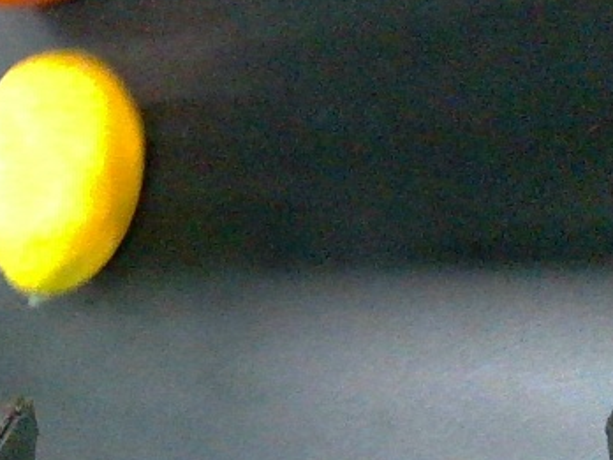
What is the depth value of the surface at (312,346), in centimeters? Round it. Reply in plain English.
Seen from the camera, the surface at (312,346) lies at a depth of 22 centimeters.
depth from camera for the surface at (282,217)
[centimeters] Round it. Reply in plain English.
Seen from the camera, the surface at (282,217) lies at a depth of 24 centimeters.
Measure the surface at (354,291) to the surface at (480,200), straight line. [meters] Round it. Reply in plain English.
The distance of the surface at (354,291) from the surface at (480,200) is about 0.05 meters.
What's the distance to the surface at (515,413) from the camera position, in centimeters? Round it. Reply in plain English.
The distance from the camera to the surface at (515,413) is 20 centimeters.
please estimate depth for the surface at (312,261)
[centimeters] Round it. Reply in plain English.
The surface at (312,261) has a depth from the camera of 23 centimeters.
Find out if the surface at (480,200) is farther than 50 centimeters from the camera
No
